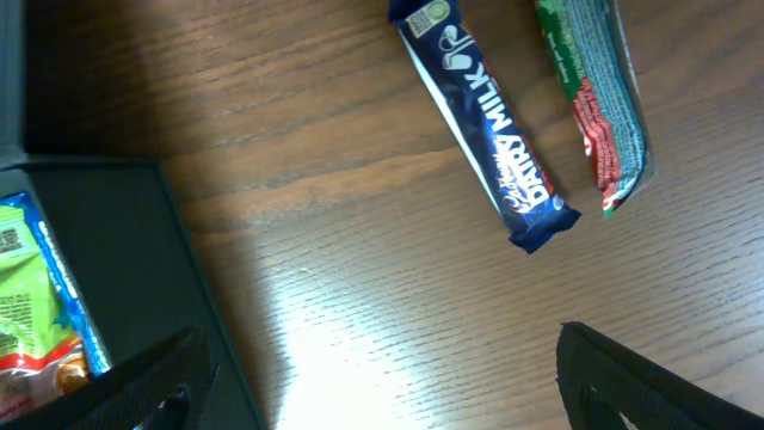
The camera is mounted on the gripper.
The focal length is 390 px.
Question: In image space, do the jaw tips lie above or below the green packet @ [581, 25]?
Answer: below

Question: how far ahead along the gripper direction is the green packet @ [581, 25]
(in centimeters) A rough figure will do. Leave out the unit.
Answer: 13

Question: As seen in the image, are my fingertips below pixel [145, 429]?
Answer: no

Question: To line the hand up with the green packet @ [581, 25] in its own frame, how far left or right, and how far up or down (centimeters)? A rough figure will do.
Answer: 9 right; 8 up

